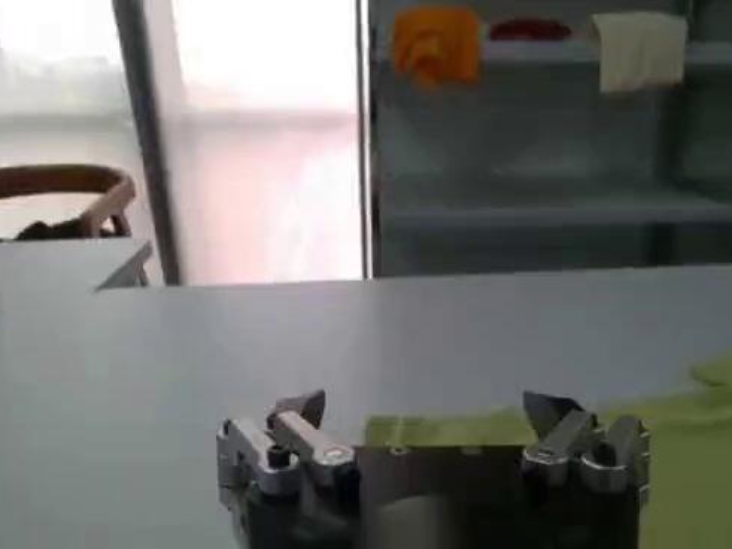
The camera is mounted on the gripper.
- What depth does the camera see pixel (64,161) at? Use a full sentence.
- The range from the camera to pixel (64,161) is 1.687 meters.
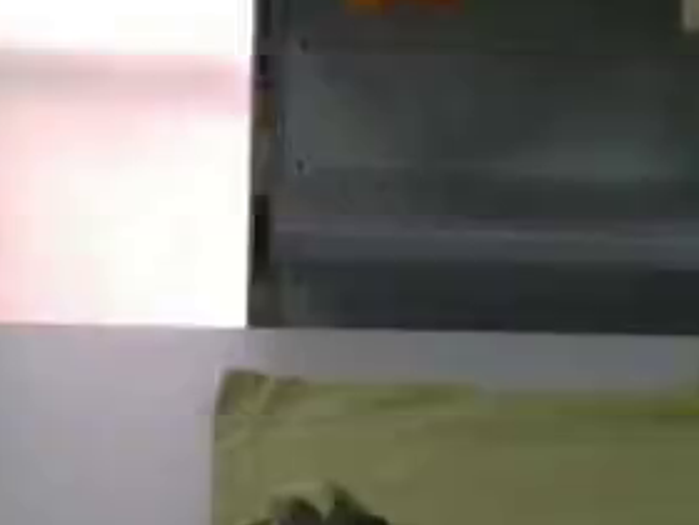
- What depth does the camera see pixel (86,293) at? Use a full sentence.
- The range from the camera to pixel (86,293) is 1.655 meters.
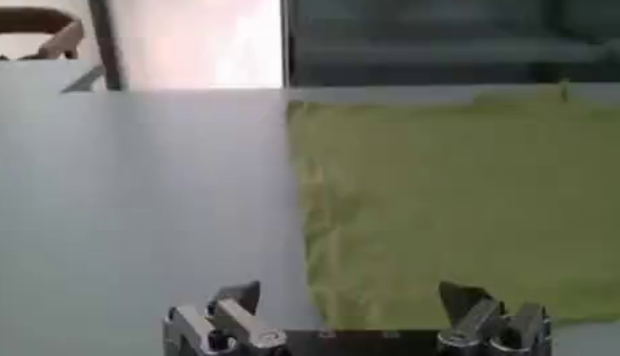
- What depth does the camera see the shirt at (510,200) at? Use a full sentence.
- The range from the camera to the shirt at (510,200) is 0.398 meters.
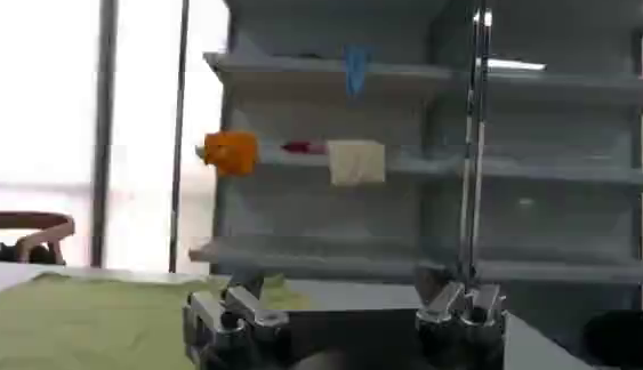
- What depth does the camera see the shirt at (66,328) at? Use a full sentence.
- The range from the camera to the shirt at (66,328) is 0.492 meters.
